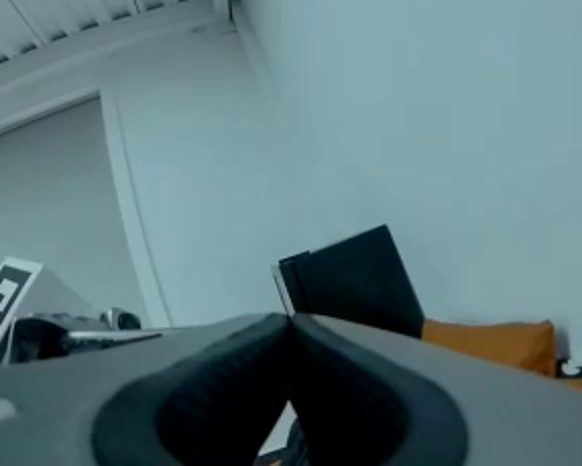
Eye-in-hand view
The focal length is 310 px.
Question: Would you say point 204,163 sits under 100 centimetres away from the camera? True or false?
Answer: False.

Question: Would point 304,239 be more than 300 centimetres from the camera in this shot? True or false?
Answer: False.

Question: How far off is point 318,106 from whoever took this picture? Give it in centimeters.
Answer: 131 centimetres.

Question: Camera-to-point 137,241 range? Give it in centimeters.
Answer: 173 centimetres.

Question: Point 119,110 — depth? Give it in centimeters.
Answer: 179 centimetres.

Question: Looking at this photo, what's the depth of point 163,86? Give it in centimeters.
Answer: 184 centimetres.

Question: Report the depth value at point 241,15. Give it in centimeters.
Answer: 185 centimetres.

